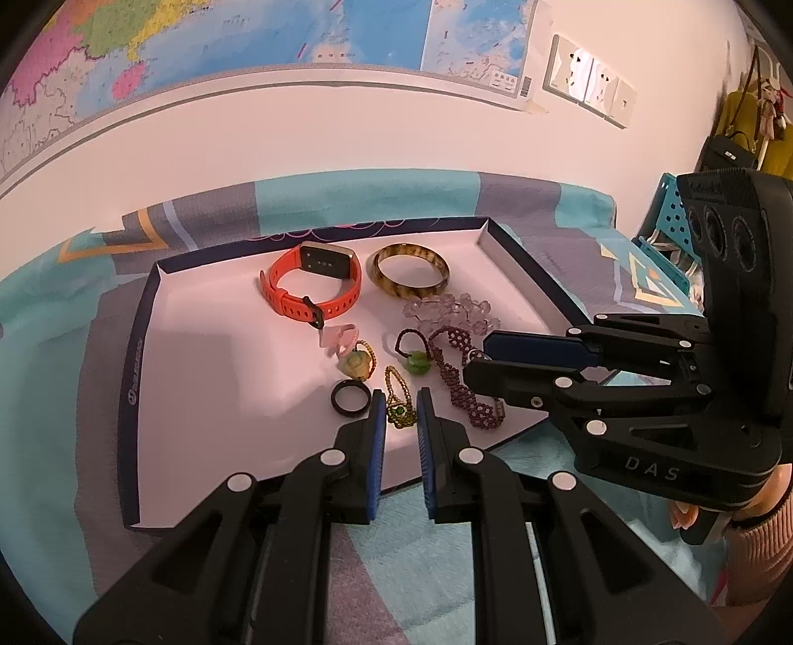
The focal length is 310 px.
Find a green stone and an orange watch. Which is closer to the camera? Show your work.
Green stone: pixel (420, 363), depth ≈ 17.8 cm
Orange watch: pixel (331, 260), depth ≈ 21.7 cm
Comparison: 17.8 < 21.7
Closer: green stone
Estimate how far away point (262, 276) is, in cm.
19.5
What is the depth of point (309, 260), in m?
0.221
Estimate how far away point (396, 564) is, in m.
0.108
